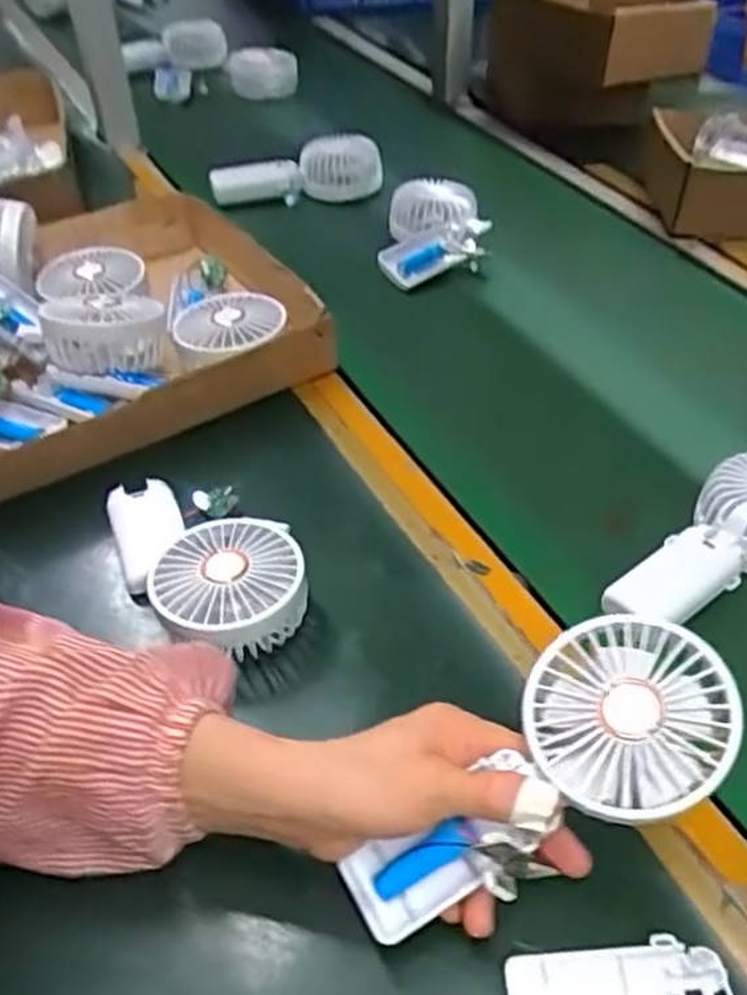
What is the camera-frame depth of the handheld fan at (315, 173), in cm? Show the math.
Edge pixels: (209, 173), (383, 169)
Real size across the line of sight ≈ 19.1 cm
Size in pixels = sqrt((383 - 209)^2 + (173 - 169)^2) = 174 px
Focal length ≈ 840 px
Distance from the camera = focal length * real size / size in pixels = 840 * 19.1 / 174 = 92.2 cm
